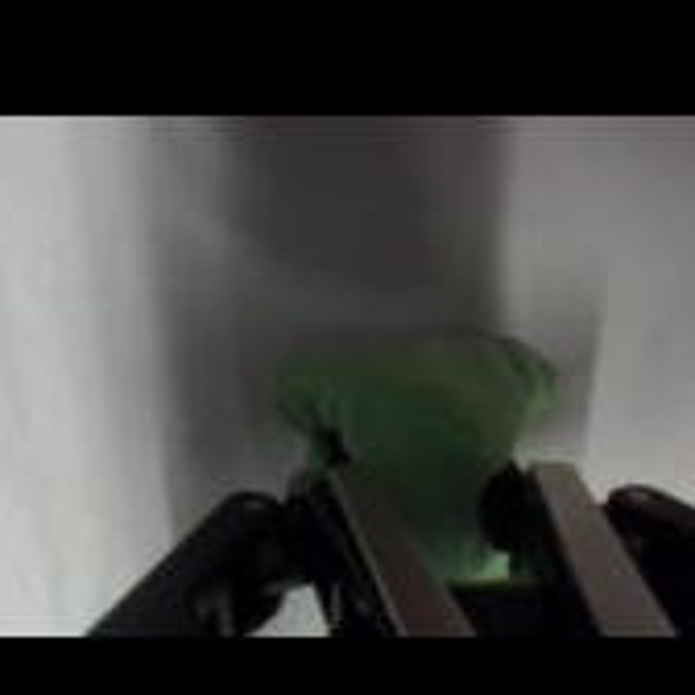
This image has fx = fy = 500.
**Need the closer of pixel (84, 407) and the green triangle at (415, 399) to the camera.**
The green triangle at (415, 399).

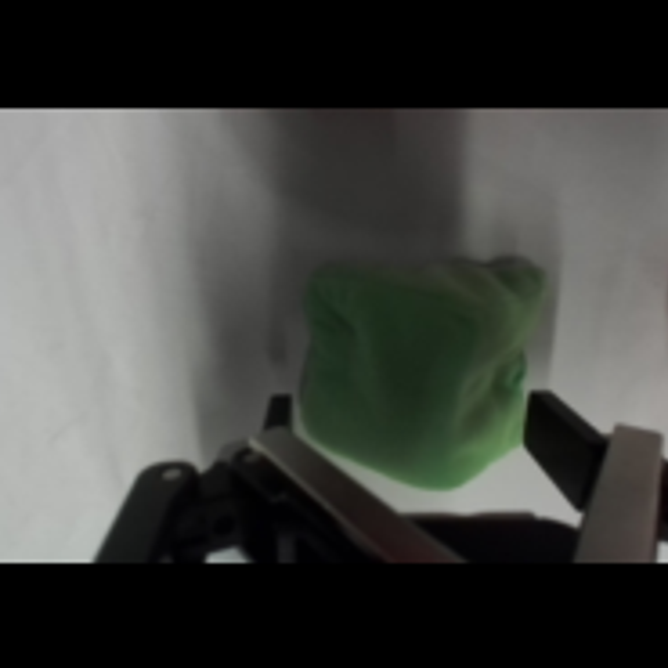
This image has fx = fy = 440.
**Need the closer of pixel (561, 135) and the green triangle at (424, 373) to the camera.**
The green triangle at (424, 373).

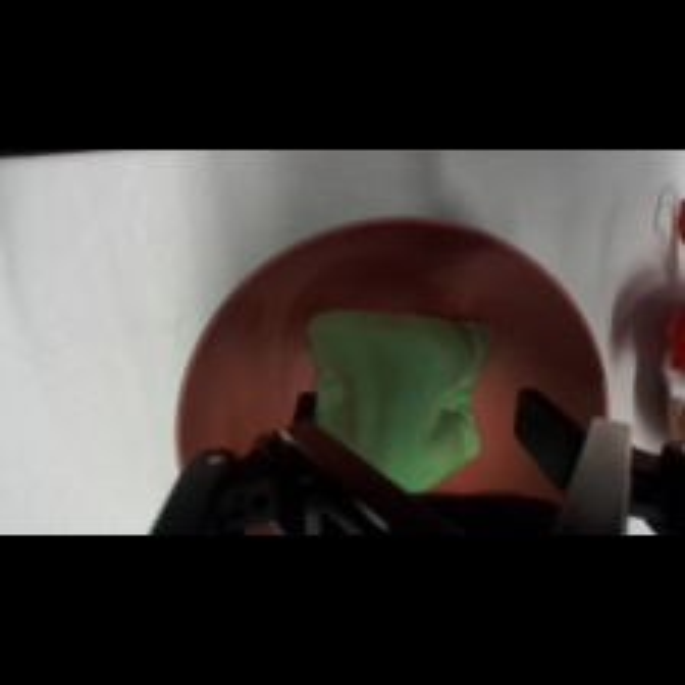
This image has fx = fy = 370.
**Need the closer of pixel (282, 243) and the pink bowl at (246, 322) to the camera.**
The pink bowl at (246, 322).

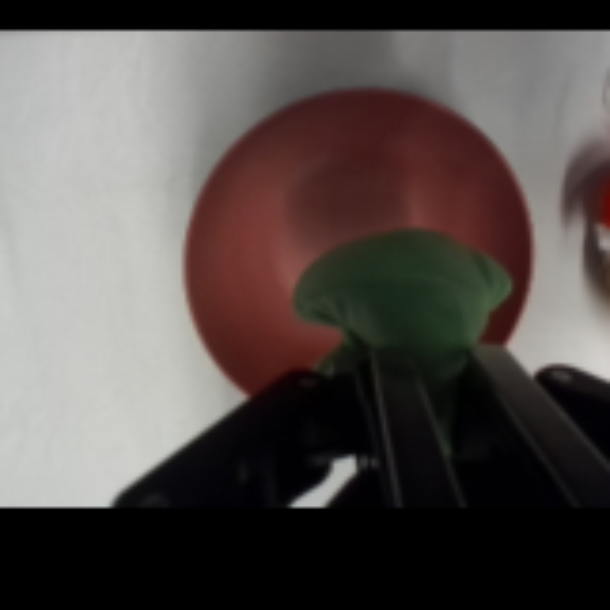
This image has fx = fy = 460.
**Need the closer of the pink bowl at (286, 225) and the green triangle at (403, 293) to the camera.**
The green triangle.

